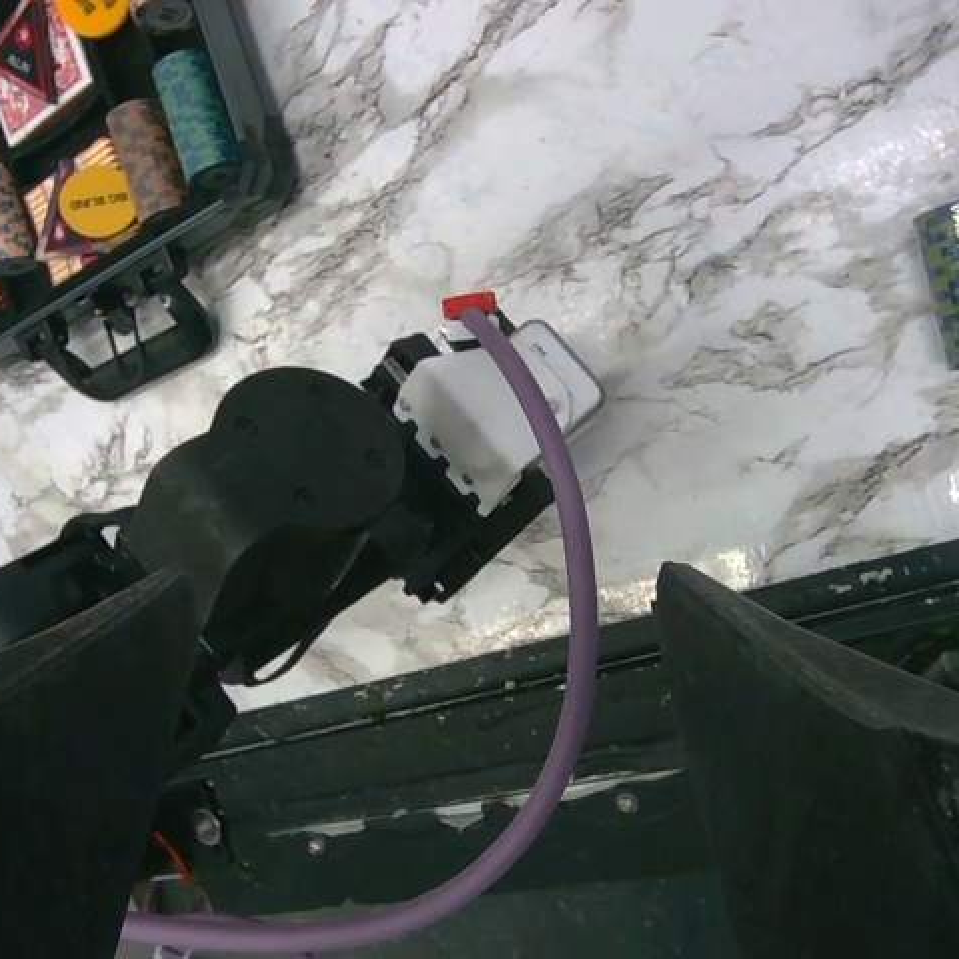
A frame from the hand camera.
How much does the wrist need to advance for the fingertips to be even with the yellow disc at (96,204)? about 36.8 cm
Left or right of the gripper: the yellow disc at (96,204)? left
